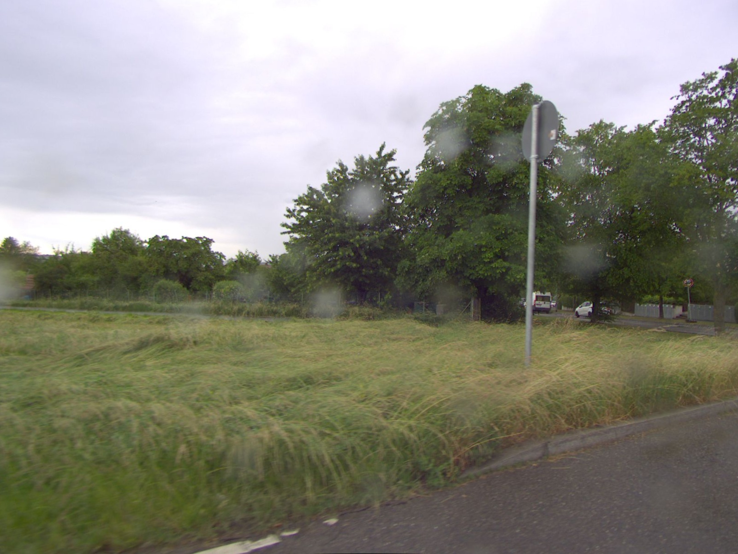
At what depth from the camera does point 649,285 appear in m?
22.0

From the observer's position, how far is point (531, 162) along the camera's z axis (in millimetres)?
4645

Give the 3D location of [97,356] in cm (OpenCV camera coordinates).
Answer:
(-462, 130, 775)

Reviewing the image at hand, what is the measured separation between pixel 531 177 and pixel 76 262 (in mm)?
54995

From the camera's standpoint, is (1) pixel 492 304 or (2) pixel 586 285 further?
(2) pixel 586 285

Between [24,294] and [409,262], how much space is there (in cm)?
3548

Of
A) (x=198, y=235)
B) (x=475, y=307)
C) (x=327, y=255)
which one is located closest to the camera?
(x=475, y=307)

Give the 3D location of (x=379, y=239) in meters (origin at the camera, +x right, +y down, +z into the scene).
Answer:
(0.54, -1.83, 23.39)

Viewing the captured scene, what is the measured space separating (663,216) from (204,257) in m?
38.9

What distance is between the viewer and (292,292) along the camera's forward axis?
90.5 ft

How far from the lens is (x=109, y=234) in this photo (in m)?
50.9

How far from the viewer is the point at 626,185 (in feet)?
59.1

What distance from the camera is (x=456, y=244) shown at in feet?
60.7

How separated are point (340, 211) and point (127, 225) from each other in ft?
129

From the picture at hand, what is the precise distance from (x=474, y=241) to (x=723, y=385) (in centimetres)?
1295

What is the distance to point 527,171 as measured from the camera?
15.0 ft

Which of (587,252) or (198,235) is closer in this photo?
(587,252)

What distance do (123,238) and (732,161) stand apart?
54018mm

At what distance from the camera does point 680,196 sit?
17464 millimetres

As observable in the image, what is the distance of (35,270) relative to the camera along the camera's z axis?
52.1m

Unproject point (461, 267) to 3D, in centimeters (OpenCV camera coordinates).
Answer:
(393, -38, 1930)

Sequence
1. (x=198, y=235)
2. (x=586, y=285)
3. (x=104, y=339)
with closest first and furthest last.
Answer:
(x=104, y=339) → (x=586, y=285) → (x=198, y=235)

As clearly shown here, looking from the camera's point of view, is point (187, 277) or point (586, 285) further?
point (187, 277)
